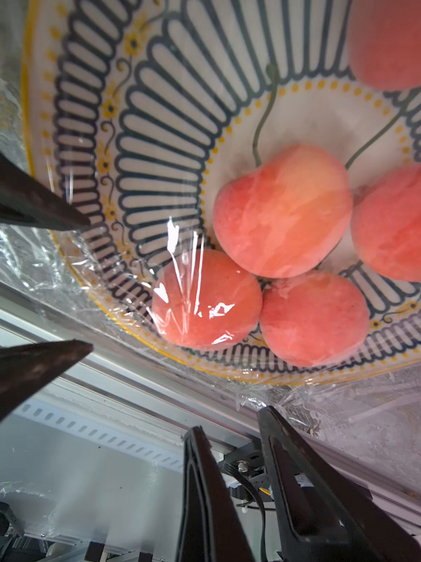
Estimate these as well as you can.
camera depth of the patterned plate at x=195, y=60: 9 cm
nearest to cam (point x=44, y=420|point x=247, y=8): point x=247, y=8
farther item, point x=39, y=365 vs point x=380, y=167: point x=380, y=167
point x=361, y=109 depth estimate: 9 cm
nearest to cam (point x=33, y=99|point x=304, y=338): point x=33, y=99
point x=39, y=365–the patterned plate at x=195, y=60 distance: 12 cm
